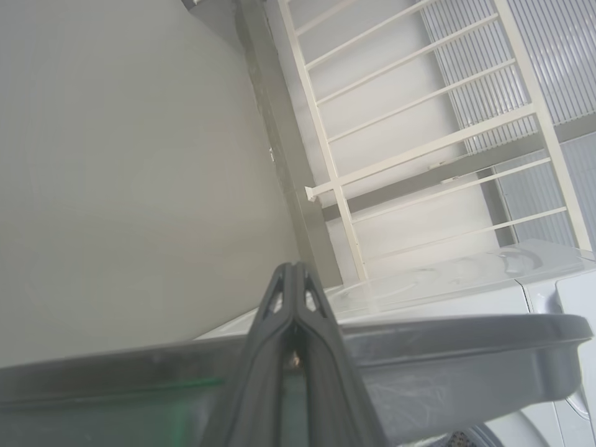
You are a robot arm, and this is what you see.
Is point x=122, y=130 nearer to the camera than point x=405, y=243, or the other way round? Reply in plain English.
Point x=122, y=130 is closer to the camera.
Depth of point x=380, y=99 from the viewer? Reply in plain English.
Its depth is about 106.1 cm.
What depth does the camera see point x=539, y=150 at? Reply in plain English.
It's 90.3 cm away.
